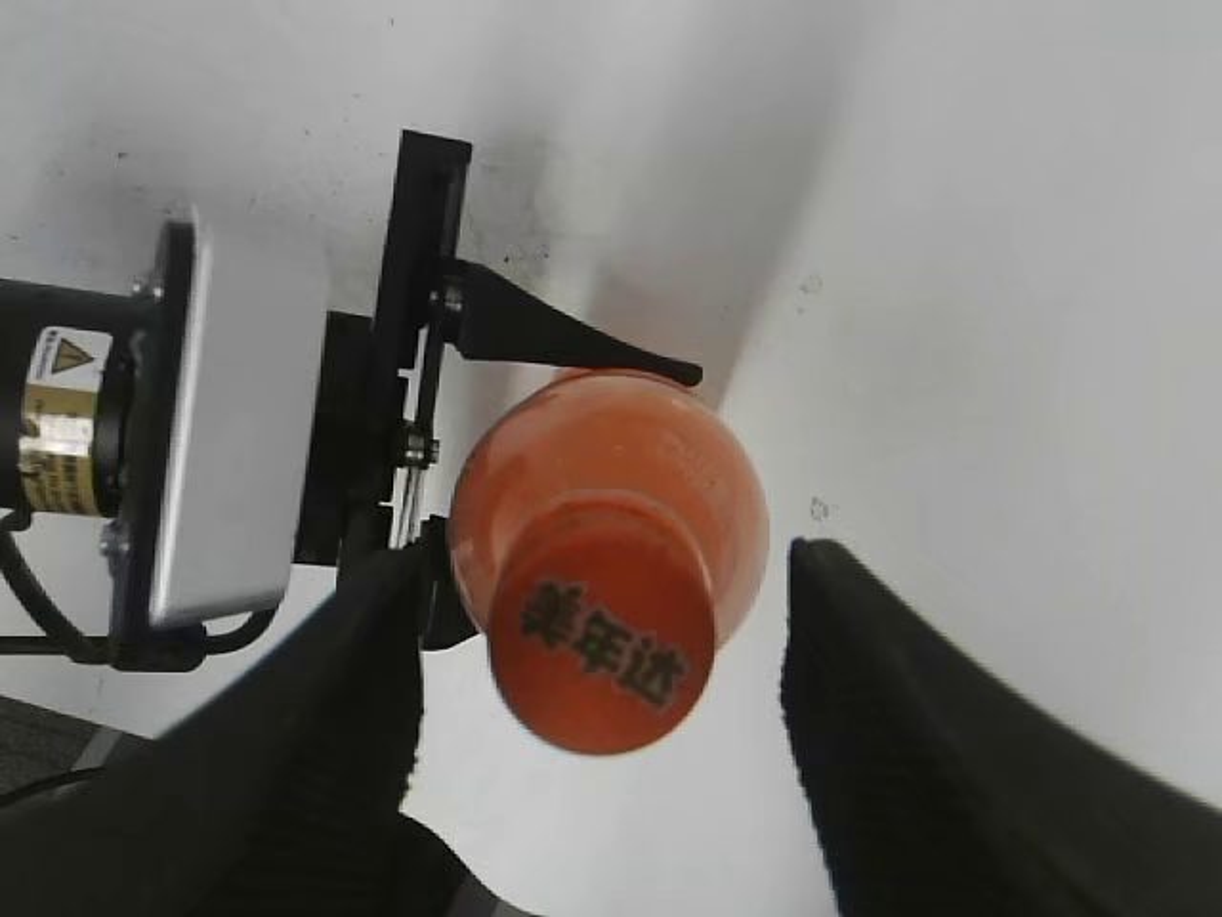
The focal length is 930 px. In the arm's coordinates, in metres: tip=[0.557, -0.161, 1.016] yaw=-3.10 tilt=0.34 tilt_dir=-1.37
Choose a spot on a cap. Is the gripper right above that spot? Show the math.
Cap: pixel (602, 640)
Where the gripper would land: (606, 620)
Offset right in the picture: about 0.000 m
Offset up in the picture: about 0.002 m
Picture right, in the arm's axes = (cos(yaw), sin(yaw)) = (cos(-3.10), sin(-3.10)) = (-0.999, -0.042)
Picture up, in the arm's axes = (-sin(yaw), cos(yaw)) = (0.042, -0.999)
Move = offset right * picture right + offset up * picture up = 0.000 * (-0.999, -0.042) + 0.002 * (0.042, -0.999) = (0.000, -0.002) m
New position = tip + move = (0.557, -0.161) + (0.000, -0.002) = (0.557, -0.163) m
Distance to move = sqrt(0.000^2 + (-0.002)^2) = 0.002 m
Lined up (within 0.02 m)? 0.002 < 0.02, so yes
